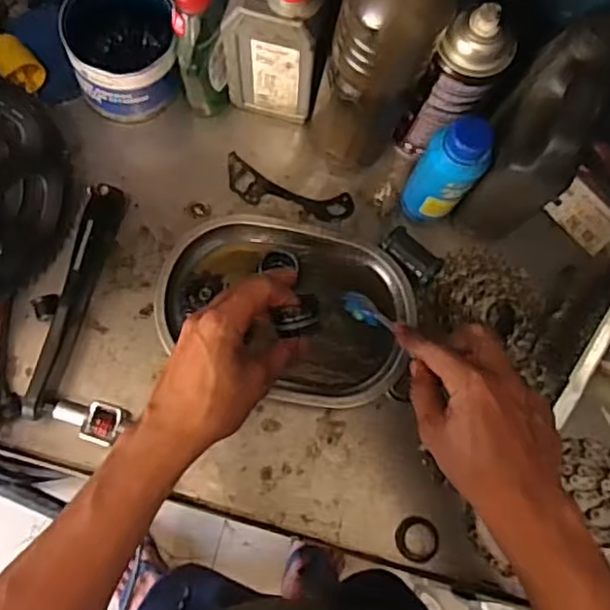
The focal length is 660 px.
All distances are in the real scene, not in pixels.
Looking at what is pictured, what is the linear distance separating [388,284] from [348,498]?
0.19 m

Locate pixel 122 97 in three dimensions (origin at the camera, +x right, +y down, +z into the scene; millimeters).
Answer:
(-168, -191, 589)

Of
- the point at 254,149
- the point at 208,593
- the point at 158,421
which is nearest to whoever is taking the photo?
the point at 158,421

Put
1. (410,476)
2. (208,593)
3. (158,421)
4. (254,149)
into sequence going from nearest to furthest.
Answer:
(158,421), (410,476), (254,149), (208,593)

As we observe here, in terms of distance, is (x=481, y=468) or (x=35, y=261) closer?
(x=481, y=468)

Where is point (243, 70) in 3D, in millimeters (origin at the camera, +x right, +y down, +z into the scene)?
(-55, -209, 571)

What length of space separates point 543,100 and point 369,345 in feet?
0.81

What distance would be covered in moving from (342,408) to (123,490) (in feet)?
0.71

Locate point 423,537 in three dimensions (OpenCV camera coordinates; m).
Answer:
(0.096, 0.187, 0.559)

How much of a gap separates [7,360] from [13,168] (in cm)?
16.6

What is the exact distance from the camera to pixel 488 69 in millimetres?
496

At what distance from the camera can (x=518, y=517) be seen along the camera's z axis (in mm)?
428

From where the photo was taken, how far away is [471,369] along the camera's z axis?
0.46 meters

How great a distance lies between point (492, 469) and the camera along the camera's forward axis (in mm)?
440

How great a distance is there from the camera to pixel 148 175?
0.63 metres

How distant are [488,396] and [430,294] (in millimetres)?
178

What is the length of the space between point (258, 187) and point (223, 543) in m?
0.95

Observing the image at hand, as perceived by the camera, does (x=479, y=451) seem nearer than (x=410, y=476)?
Yes

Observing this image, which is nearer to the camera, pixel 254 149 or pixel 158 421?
pixel 158 421

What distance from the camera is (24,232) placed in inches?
22.30

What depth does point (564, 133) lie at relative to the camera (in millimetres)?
454

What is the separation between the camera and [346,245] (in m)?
0.60

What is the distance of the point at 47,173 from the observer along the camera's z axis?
22.38 inches
